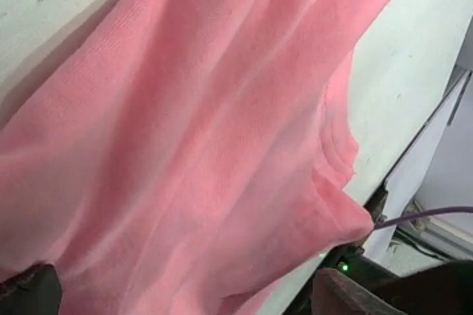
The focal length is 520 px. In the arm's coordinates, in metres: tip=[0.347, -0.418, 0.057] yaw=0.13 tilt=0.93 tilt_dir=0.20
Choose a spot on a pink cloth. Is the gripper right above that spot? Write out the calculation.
Pink cloth: at (174, 168)
Going straight down, the gripper lands at: (133, 247)
Gap right in the picture ≈ 0.022 m
Gap up in the picture ≈ 0.015 m
Picture right, in the arm's axes = (cos(yaw), sin(yaw)) = (cos(0.13), sin(0.13)) = (0.992, 0.130)
Picture up, in the arm's axes = (-sin(yaw), cos(yaw)) = (-0.130, 0.992)
Move = gap right × picture right + gap up × picture up = 0.022 × (0.992, 0.130) + 0.015 × (-0.130, 0.992) = (0.020, 0.018) m
Goal = tip + move = (0.347, -0.418) + (0.020, 0.018) = (0.367, -0.400) m
Distance to move = √(0.020² + 0.018²) = 0.027 m
Lined up (within 0.02 m)? 0.027 ≥ 0.02, so no
